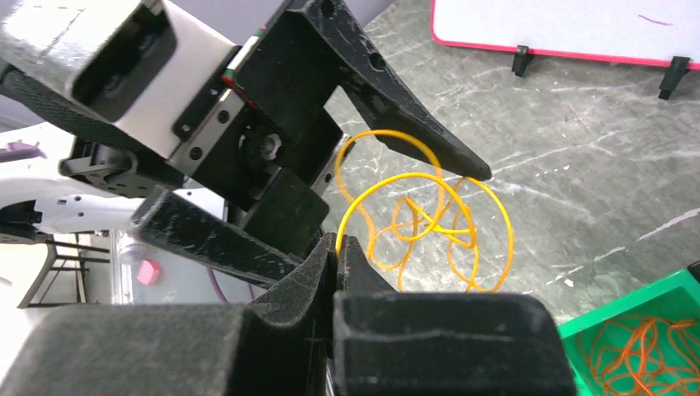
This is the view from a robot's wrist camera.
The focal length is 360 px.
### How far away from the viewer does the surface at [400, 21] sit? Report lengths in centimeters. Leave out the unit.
59.0

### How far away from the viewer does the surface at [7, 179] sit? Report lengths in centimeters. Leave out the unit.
28.1

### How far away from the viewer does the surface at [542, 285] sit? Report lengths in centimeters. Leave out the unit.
38.8

